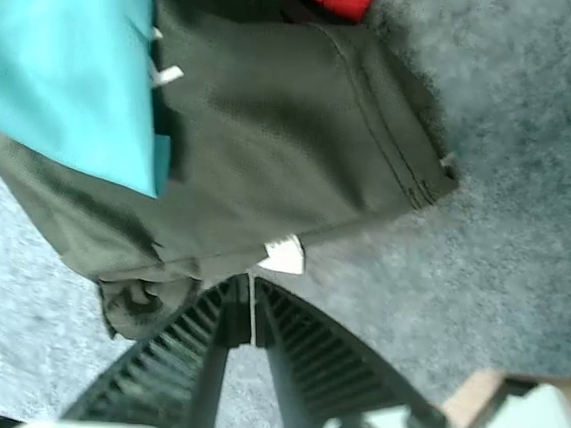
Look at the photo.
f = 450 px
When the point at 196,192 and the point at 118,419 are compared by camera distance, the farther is the point at 196,192.
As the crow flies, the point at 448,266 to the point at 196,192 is 116 millimeters.
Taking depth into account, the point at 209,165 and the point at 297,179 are 37 millimeters apart.
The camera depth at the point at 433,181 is 188 millimeters.
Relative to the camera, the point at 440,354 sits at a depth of 207 millimeters.
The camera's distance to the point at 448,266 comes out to 204 millimeters.
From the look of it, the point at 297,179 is 187 millimeters from the camera.
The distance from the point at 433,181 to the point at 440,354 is 79 millimeters.
